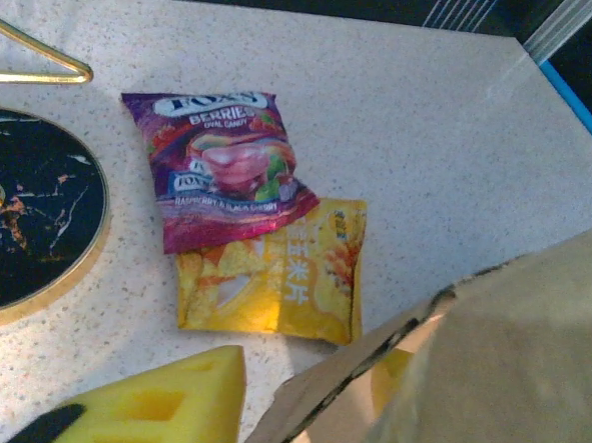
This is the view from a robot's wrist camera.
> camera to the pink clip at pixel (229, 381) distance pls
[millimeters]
Not in frame.
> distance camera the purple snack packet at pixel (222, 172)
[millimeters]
294
